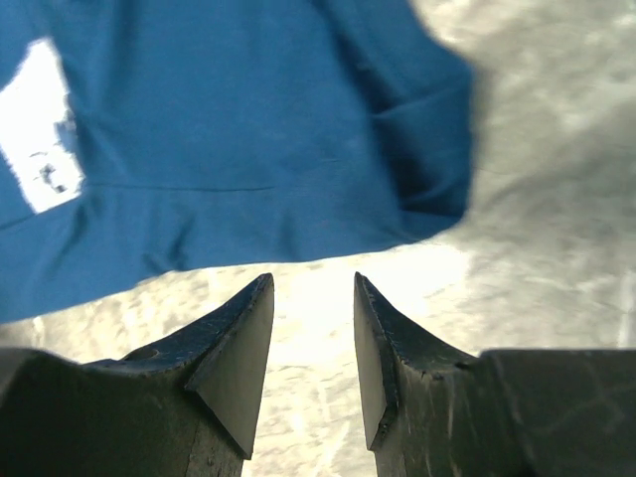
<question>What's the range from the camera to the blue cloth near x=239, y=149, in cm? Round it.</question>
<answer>The depth is 22 centimeters.</answer>
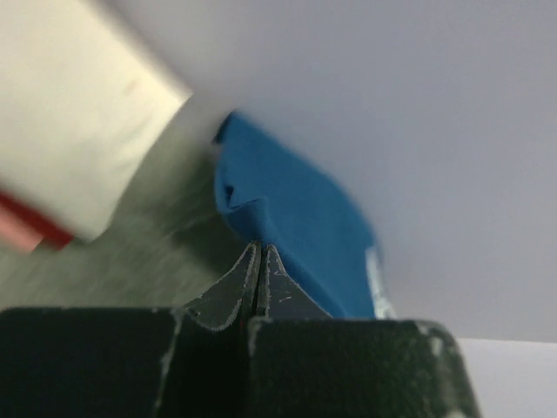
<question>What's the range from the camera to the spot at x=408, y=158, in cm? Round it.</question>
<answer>The depth is 47 centimeters.</answer>
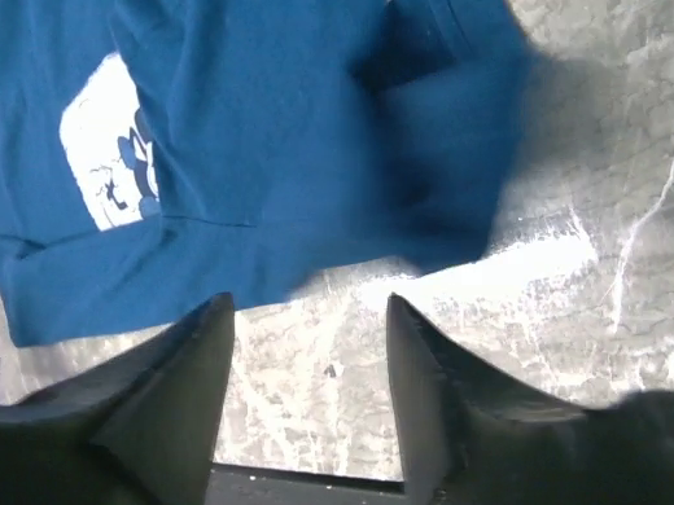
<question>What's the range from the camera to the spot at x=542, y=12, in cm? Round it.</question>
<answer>The depth is 18 centimeters.</answer>
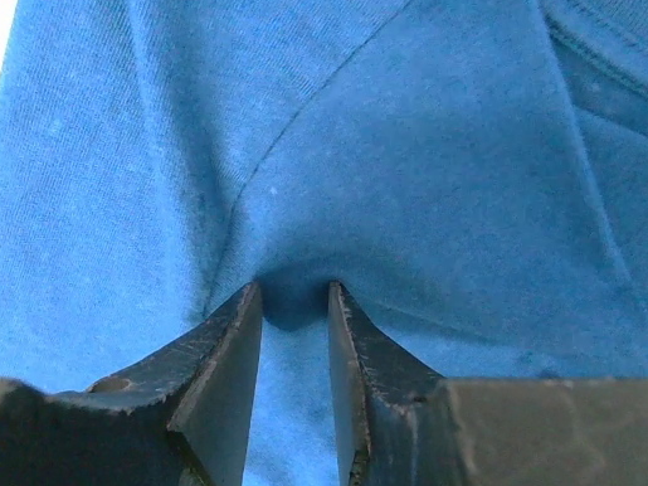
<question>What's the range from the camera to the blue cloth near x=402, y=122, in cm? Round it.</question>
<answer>The depth is 12 centimeters.</answer>
